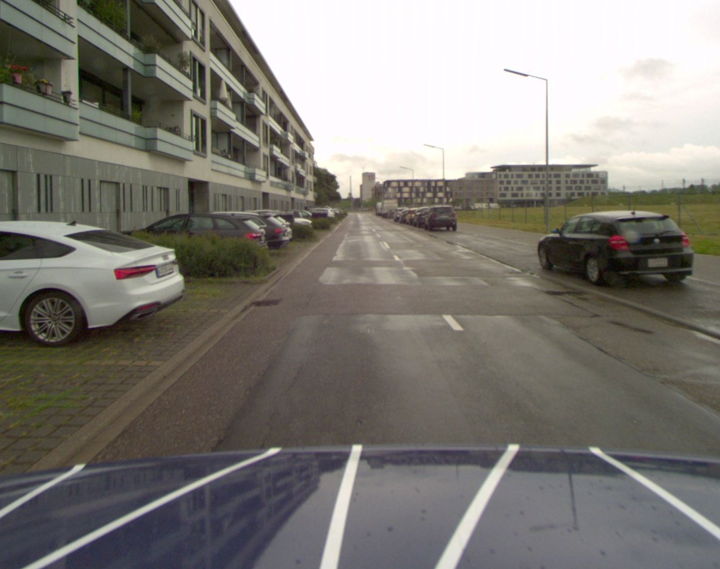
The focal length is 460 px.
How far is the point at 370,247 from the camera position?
19500 millimetres

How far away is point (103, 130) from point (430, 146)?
40.8 metres

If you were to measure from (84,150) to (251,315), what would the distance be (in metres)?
12.9

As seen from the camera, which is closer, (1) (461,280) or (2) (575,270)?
(2) (575,270)

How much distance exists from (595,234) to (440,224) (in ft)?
65.8

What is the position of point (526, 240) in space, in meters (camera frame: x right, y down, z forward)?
(7.68, -2.07, 21.33)

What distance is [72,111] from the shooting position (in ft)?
48.2

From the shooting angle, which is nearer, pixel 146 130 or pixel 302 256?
pixel 302 256

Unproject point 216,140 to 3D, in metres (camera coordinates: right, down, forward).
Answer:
(-11.80, -11.76, 36.51)

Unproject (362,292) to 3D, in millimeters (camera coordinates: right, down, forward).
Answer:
(47, 123, 9188)

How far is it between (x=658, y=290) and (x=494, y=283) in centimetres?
316

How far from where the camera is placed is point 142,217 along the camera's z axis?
2110cm

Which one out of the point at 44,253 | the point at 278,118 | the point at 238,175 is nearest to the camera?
the point at 44,253

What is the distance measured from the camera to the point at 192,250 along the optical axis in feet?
33.6

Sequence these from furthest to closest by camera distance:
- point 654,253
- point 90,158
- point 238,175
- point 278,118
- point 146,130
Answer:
point 278,118 > point 238,175 > point 146,130 > point 90,158 > point 654,253

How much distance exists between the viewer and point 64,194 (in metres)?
15.4

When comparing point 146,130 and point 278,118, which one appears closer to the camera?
point 146,130

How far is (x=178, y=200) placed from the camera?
25375 millimetres

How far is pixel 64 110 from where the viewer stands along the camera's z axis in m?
14.4

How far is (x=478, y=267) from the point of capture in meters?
13.4

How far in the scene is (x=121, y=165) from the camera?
18.9m

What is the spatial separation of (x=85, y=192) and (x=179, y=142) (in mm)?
8402

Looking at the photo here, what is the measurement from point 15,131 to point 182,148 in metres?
12.3
